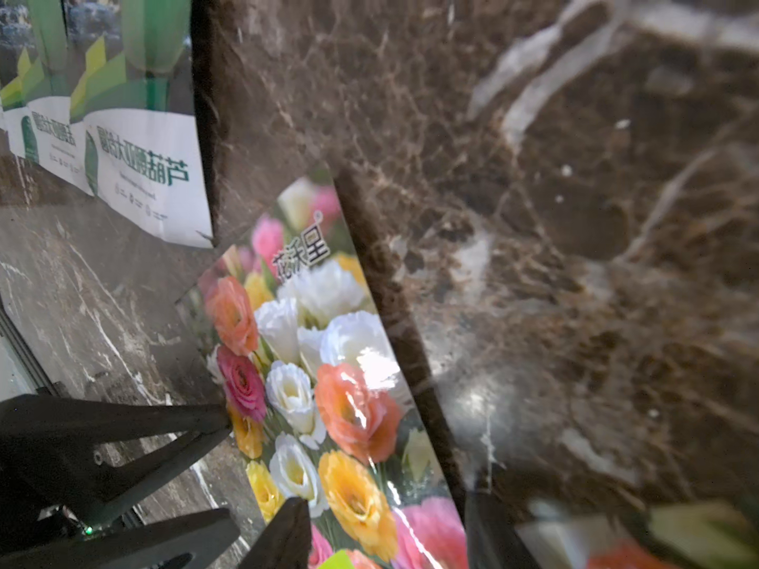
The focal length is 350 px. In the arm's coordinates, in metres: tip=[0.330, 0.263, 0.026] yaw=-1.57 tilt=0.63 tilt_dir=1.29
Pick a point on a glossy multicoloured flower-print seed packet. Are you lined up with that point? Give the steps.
Glossy multicoloured flower-print seed packet: at (280, 311)
Where the gripper would land if lowered vertically: (406, 490)
Offset right in the picture ≈ -0.050 m
Offset up in the picture ≈ 0.042 m
Picture right, in the arm's axes = (cos(yaw), sin(yaw)) = (cos(-1.57), sin(-1.57)) = (0.001, -1.000)
Picture up, in the arm's axes = (-sin(yaw), cos(yaw)) = (1.000, 0.001)
Move = offset right * picture right + offset up * picture up = -0.050 * (0.001, -1.000) + 0.042 * (1.000, 0.001) = (0.042, 0.050) m
New position = tip + move = (0.330, 0.263) + (0.042, 0.050) = (0.372, 0.313) m
Distance to move = sqrt(0.042^2 + 0.050^2) = 0.065 m
Lined up (within 0.02 m)? 0.065 >= 0.02, so no
